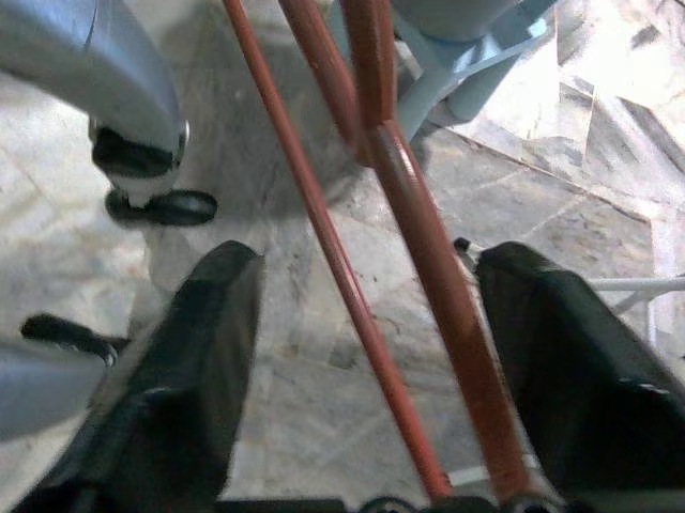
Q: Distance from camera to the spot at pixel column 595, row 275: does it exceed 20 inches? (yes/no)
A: yes
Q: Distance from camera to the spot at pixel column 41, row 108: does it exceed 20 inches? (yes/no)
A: yes
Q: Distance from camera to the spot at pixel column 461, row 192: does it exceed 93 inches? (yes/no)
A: no
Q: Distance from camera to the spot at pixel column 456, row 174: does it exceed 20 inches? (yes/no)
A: yes
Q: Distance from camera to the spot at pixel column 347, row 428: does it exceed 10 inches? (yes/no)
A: yes
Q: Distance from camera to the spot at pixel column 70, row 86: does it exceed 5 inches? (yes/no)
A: yes
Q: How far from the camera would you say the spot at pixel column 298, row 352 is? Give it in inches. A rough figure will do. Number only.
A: 31
